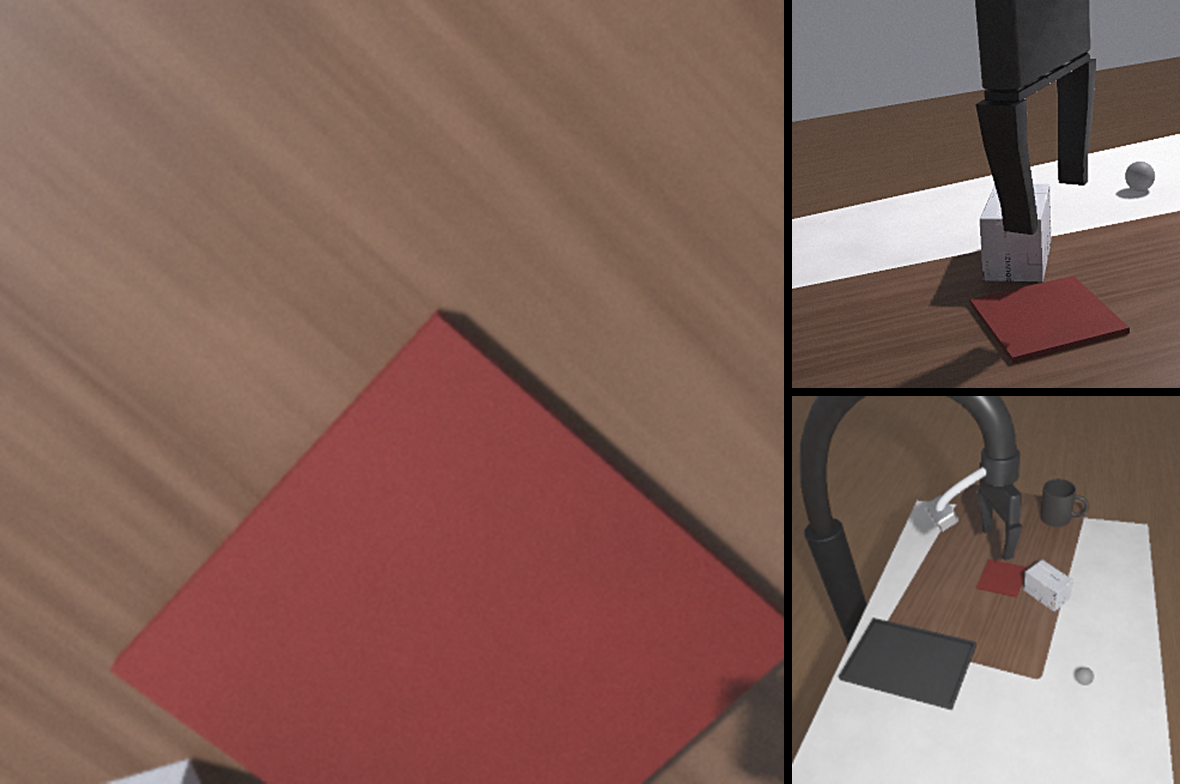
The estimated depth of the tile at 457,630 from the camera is 225 mm.
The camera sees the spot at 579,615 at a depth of 223 mm.
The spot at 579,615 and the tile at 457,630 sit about 22 mm from each other.
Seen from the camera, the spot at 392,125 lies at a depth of 203 mm.
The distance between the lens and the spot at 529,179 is 204 mm.
